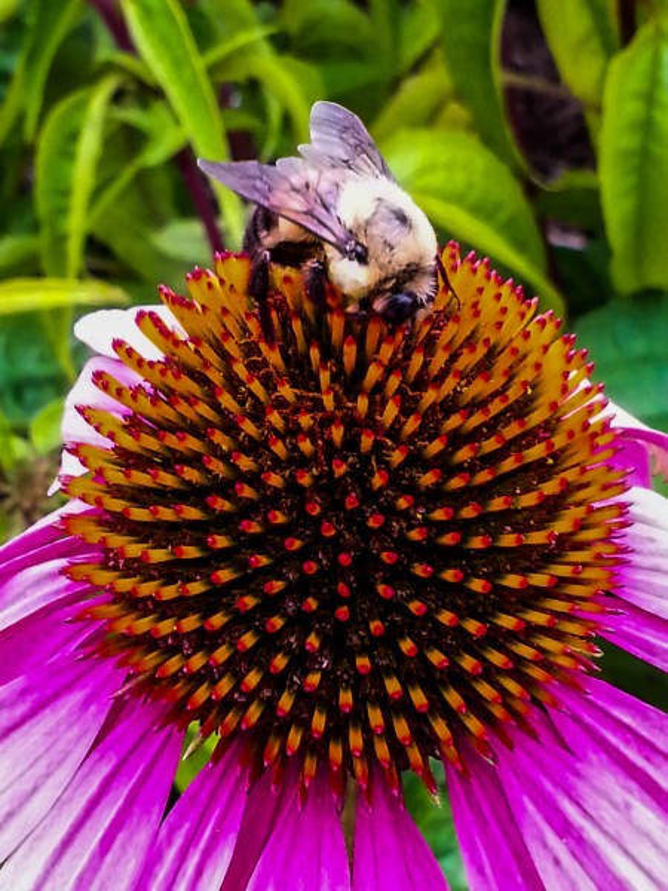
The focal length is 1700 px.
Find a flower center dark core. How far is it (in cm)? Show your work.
Pixel: (351, 521)
Opposite edges: (70, 517), (622, 526)
Span in the image = sqrt((622 - 70)**2 + (526 - 517)**2) = 552 px
Real span ~ 3.8 cm
Distance = focal length * real span / span in the image = 1700 * 3.8 / 552 = 11.7 cm
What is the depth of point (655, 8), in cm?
16.4
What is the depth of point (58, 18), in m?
0.169
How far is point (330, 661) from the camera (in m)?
0.114
